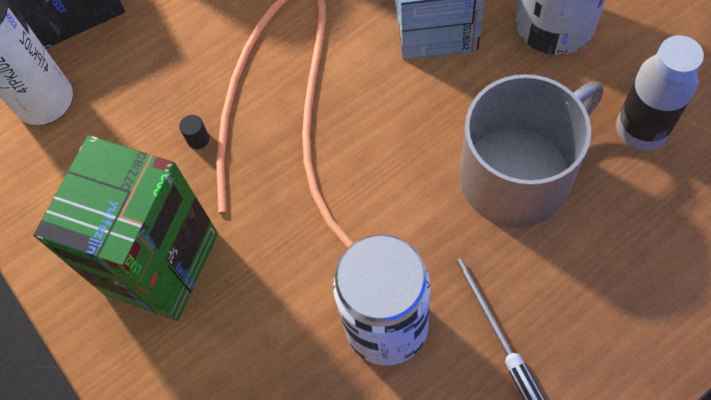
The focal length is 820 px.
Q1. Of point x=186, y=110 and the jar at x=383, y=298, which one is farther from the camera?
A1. point x=186, y=110

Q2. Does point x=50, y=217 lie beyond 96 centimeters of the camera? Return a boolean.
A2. False

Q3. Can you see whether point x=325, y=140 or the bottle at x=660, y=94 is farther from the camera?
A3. point x=325, y=140

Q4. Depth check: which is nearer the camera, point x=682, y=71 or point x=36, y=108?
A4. point x=682, y=71

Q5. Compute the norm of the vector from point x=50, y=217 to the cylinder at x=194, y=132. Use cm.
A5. 16.8

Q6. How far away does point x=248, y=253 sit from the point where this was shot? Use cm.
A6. 65.0

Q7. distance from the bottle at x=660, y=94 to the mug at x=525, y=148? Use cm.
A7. 11.6

